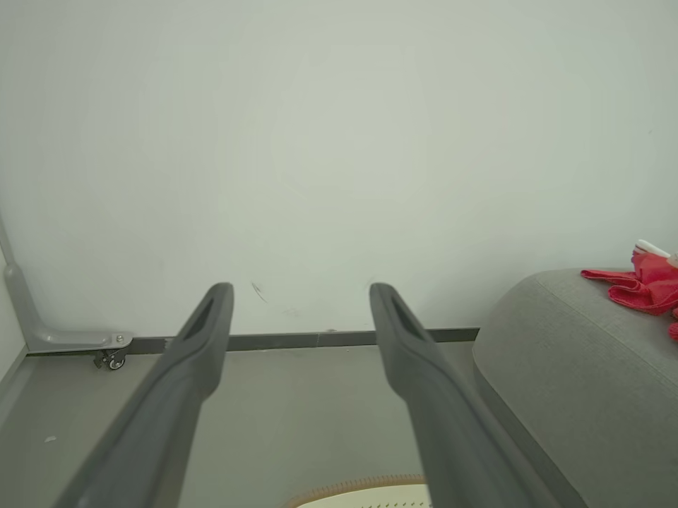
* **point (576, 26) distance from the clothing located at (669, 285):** 517 mm
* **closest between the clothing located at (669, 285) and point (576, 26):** The clothing located at (669, 285)
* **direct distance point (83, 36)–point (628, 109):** 1104 mm
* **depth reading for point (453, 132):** 746 mm
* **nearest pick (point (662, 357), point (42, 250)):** Point (662, 357)
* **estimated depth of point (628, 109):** 801 mm
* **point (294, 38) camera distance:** 614 mm
